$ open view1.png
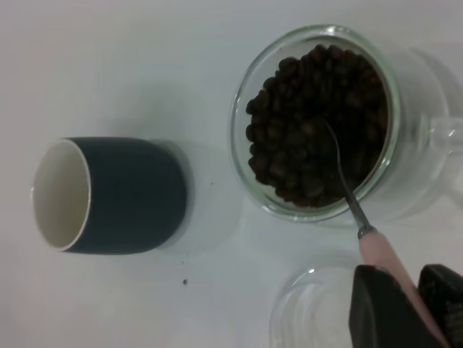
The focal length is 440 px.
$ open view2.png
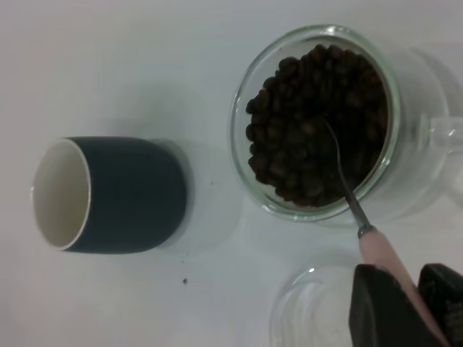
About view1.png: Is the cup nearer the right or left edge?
Left.
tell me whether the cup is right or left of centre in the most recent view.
Left.
